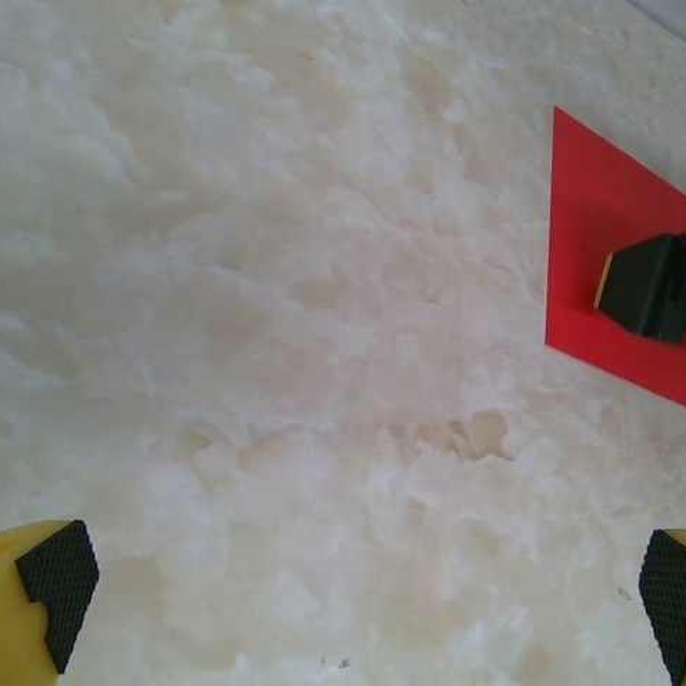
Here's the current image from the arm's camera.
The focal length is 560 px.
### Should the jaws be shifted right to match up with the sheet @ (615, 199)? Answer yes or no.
Yes

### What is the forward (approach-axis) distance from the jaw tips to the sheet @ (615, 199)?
35.9 cm

